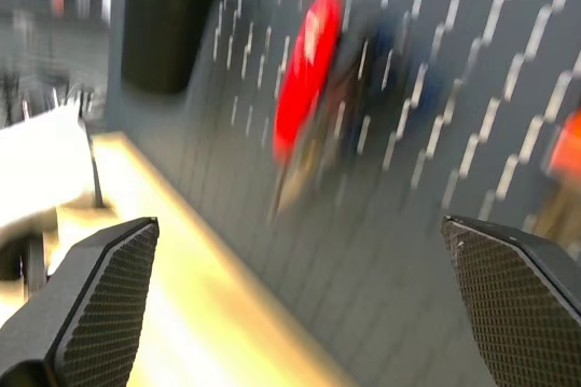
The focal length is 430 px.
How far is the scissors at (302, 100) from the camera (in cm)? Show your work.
Real size ≈ 2.5 cm
Opposite edges: (281, 94), (316, 105)
Apparent size = √((316 − 281)² + (105 − 94)²) = 37 px
Distance = focal length × real size ÷ apparent size = 430 × 2.5 ÷ 37 = 29.1 cm
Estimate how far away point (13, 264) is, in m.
0.237
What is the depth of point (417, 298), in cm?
28.7
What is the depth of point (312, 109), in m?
0.277
